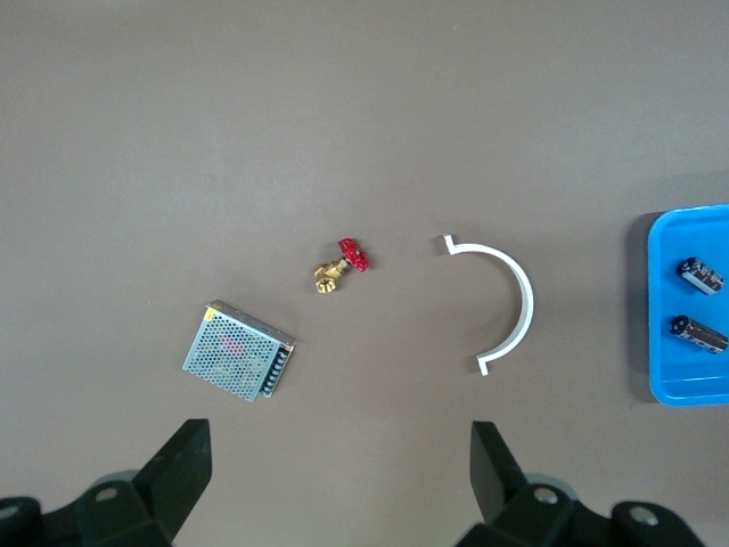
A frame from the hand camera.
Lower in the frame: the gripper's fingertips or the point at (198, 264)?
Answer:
the gripper's fingertips
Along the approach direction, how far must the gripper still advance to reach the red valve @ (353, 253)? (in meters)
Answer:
0.406 m
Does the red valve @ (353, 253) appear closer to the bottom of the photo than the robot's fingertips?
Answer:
no
